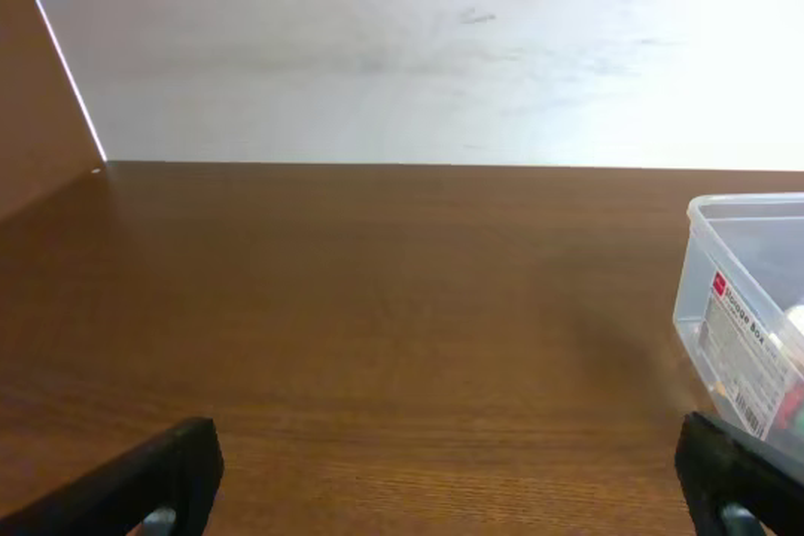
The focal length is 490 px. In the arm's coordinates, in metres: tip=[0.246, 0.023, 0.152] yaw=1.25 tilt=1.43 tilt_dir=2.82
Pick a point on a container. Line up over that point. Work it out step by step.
Container: at (794, 253)
Where the gripper would land: below the image
Error right in the image: about 0.237 m
Error up in the image: about 0.223 m
Image right, in the arm's axes = (cos(yaw), sin(yaw)) = (cos(1.25), sin(1.25)) = (0.315, 0.949)
Image up, in the arm's axes = (-sin(yaw), cos(yaw)) = (-0.949, 0.315)
Move = error right * image right + error up * image up = 0.237 * (0.315, 0.949) + 0.223 * (-0.949, 0.315) = (-0.137, 0.295) m
Goal = tip + move = (0.246, 0.023) + (-0.137, 0.295) = (0.109, 0.318) m
Distance to move = sqrt((-0.137)^2 + 0.295^2) = 0.325 m
Lined up to begin with (within 0.02 m)? 0.325 >= 0.02, so no
